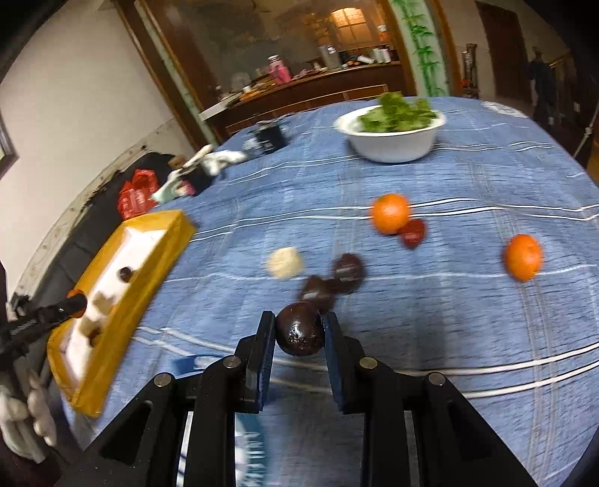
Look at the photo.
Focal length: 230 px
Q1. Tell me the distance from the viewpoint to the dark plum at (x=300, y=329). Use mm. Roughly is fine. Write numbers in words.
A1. One hundred eleven millimetres

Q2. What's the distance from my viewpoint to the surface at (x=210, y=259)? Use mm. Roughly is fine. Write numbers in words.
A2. Two hundred forty-eight millimetres

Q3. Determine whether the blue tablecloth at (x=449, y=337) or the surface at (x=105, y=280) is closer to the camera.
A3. The blue tablecloth at (x=449, y=337)

